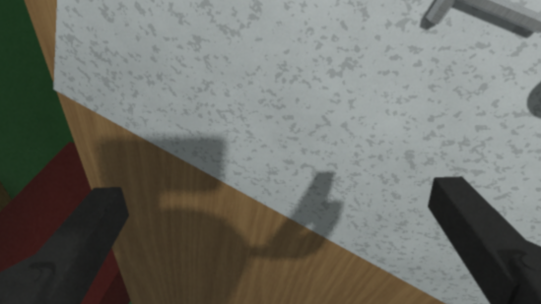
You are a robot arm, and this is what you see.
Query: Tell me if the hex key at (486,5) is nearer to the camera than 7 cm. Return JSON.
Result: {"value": false}
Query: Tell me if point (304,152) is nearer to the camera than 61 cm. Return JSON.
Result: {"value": true}
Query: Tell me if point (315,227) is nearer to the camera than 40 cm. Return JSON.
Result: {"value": true}
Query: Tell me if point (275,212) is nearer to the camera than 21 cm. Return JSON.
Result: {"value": false}
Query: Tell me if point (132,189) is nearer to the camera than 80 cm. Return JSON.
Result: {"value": true}
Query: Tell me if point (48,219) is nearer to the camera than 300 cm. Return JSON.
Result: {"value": true}
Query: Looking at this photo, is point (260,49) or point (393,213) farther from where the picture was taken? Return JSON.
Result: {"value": "point (393,213)"}
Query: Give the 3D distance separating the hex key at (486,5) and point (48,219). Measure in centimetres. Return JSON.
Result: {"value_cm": 143.4}
